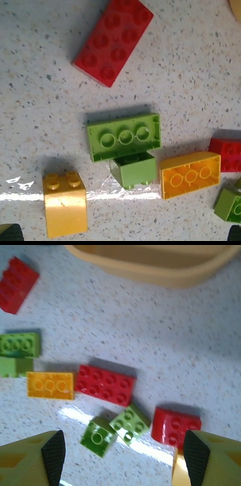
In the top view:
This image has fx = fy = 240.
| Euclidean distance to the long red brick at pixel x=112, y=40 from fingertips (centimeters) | 13.8 |
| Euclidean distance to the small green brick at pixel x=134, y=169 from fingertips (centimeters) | 10.3 |
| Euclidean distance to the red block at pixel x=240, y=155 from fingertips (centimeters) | 19.4 |
